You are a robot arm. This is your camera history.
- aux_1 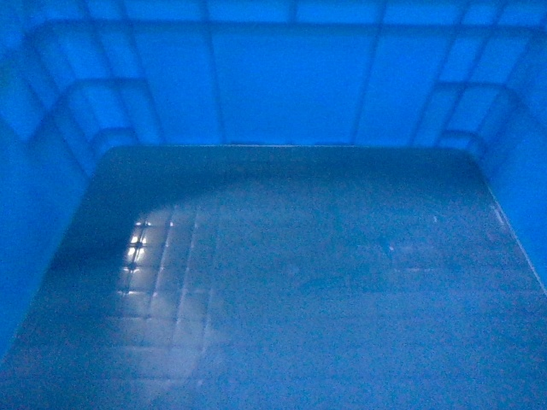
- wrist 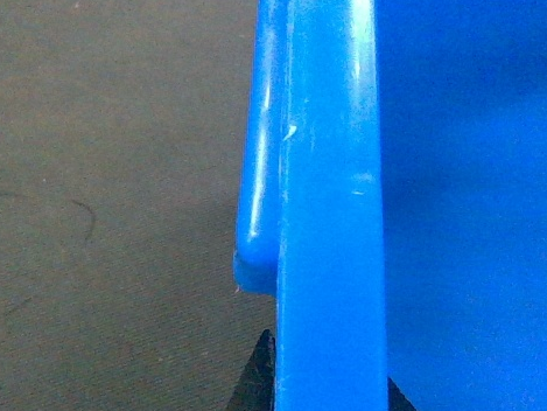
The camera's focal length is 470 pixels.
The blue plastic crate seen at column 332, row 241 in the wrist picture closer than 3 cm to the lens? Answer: No
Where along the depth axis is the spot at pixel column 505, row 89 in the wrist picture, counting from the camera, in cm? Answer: 27.5 cm
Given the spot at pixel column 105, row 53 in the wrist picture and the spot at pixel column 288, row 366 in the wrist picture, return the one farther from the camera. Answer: The spot at pixel column 105, row 53 in the wrist picture
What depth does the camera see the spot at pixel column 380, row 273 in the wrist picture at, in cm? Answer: 6.6 cm
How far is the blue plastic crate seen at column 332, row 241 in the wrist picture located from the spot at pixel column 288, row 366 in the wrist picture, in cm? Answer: 1.8 cm
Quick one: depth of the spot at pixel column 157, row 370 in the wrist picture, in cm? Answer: 25.7 cm
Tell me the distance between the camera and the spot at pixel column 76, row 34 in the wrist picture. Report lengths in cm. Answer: 46.9 cm
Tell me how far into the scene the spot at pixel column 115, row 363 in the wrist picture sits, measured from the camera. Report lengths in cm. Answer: 25.9 cm
